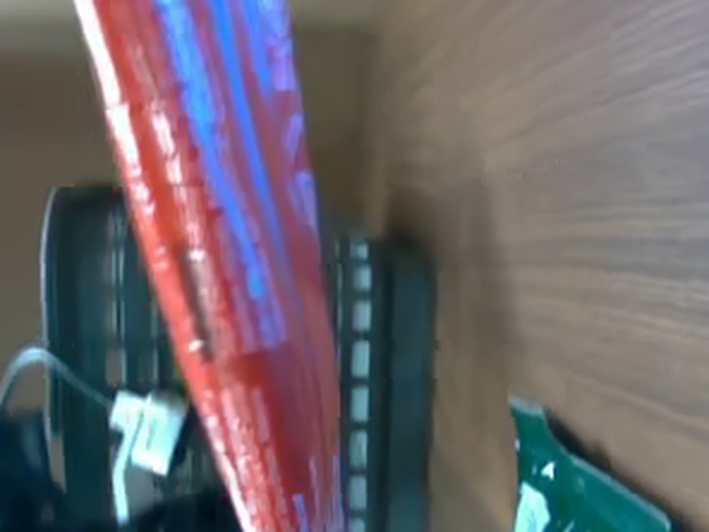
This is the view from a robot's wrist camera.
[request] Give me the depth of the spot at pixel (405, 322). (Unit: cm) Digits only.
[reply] 59.4
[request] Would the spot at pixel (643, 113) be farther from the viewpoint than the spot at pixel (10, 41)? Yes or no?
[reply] No
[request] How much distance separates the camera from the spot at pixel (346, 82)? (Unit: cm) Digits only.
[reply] 89.1
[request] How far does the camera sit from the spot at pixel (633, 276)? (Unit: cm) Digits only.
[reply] 28.9
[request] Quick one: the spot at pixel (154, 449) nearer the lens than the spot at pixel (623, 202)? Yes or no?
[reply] No
